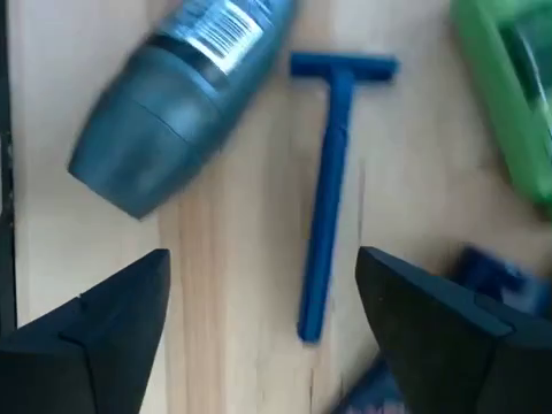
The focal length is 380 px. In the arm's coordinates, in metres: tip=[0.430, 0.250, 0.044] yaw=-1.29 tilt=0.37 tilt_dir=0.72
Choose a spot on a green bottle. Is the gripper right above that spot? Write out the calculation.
Green bottle: at (533, 41)
Spot straight below the gripper: (281, 250)
Error right in the image ≈ 0.081 m
Error up in the image ≈ 0.072 m
Image right, in the arm's axes = (cos(yaw), sin(yaw)) = (cos(-1.29), sin(-1.29)) = (0.277, -0.961)
Image up, in the arm's axes = (-sin(yaw), cos(yaw)) = (0.961, 0.277)
Move = error right × image right + error up × image up = 0.081 × (0.277, -0.961) + 0.072 × (0.961, 0.277) = (0.092, -0.058) m
New position = tip + move = (0.430, 0.250) + (0.092, -0.058) = (0.522, 0.192) m
Distance to move = √(0.092² + (-0.058)²) = 0.109 m
Lined up (within 0.02 m)? 0.109 ≥ 0.02, so no
